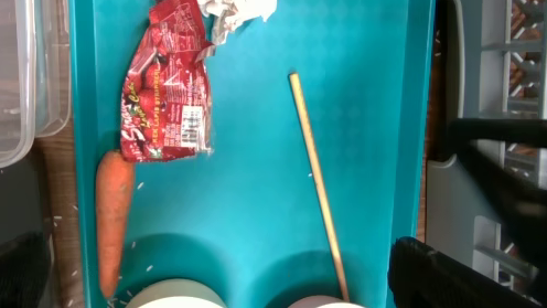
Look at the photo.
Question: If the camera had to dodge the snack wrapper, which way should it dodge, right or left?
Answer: right

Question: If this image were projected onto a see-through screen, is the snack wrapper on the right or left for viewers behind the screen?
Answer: right

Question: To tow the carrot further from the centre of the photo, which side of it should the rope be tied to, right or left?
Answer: left

